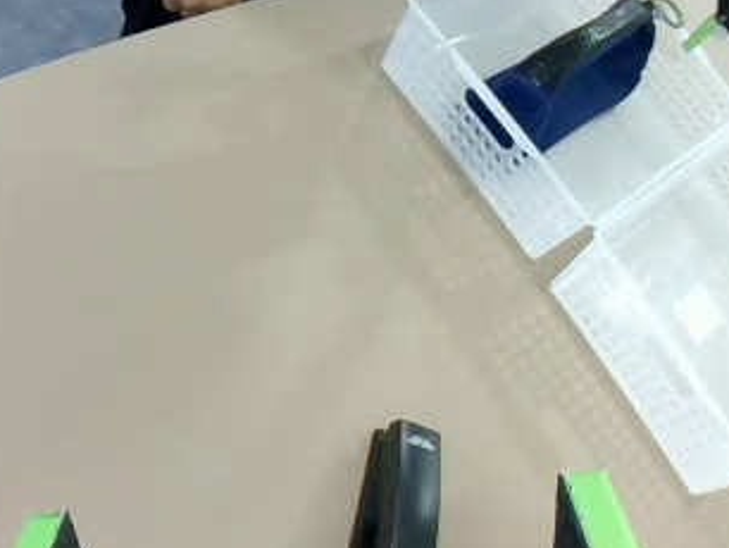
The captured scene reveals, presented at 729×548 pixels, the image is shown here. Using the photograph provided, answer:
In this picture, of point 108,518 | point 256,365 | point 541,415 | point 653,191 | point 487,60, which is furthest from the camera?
point 487,60

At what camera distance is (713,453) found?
1.865 ft

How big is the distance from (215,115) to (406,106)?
6.18 inches

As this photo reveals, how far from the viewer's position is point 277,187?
1.864 feet

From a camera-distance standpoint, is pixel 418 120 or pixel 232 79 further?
pixel 418 120

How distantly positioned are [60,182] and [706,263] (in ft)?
1.78

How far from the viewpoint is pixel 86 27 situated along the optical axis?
5.516ft

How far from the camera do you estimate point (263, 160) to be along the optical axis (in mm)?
573

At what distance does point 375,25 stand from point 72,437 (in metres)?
0.41

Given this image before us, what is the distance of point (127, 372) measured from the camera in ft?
1.53

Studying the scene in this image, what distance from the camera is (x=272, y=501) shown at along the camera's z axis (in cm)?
47.0

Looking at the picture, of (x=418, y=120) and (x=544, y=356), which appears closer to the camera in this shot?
(x=544, y=356)

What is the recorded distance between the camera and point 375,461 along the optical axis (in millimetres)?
494

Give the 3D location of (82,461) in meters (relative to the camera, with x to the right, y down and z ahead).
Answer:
(-0.147, 0.100, 0.433)

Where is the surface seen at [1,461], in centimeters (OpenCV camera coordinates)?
(-18.6, 9.8, 41.3)

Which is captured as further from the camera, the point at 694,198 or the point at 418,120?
the point at 694,198

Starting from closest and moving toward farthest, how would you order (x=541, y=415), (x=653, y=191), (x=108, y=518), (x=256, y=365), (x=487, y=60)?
(x=108, y=518)
(x=256, y=365)
(x=541, y=415)
(x=653, y=191)
(x=487, y=60)

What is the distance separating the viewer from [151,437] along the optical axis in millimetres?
456

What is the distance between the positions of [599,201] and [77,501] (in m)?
0.48

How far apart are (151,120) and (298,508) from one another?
267 millimetres

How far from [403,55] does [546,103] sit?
11.2 cm

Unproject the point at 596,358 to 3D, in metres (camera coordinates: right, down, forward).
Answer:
(0.172, 0.062, 0.623)

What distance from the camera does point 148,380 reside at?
470 millimetres
